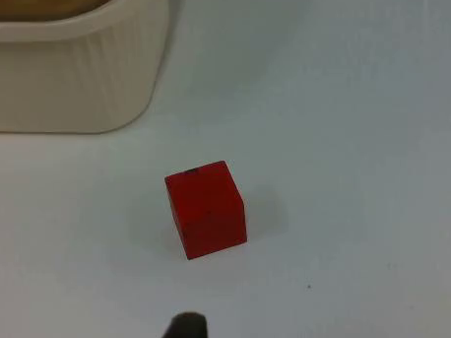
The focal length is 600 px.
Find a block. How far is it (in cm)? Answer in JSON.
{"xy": [206, 208], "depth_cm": 41.6}
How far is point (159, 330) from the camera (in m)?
0.420
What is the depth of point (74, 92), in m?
0.529
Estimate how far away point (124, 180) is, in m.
0.520
